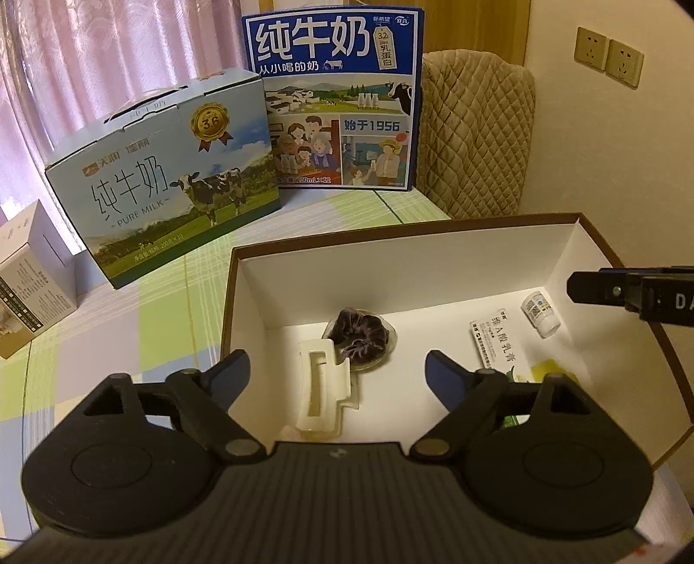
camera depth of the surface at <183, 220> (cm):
37.8
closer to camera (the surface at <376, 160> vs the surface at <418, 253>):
surface at <418, 253>
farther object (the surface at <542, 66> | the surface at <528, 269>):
surface at <542, 66>
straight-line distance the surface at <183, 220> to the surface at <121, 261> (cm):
10.2
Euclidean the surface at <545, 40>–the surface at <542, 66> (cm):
7.1
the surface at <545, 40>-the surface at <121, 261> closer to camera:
surface at <121, 261>
